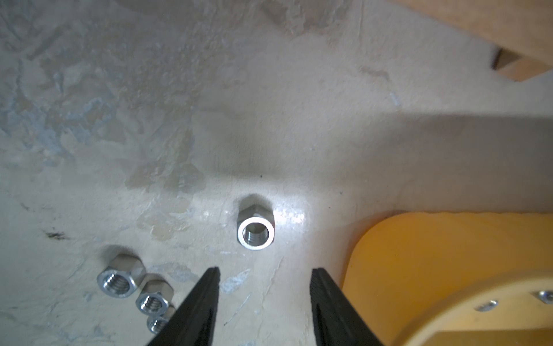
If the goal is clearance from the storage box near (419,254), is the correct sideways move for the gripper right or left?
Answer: left
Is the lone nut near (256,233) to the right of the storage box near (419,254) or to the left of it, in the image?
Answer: left
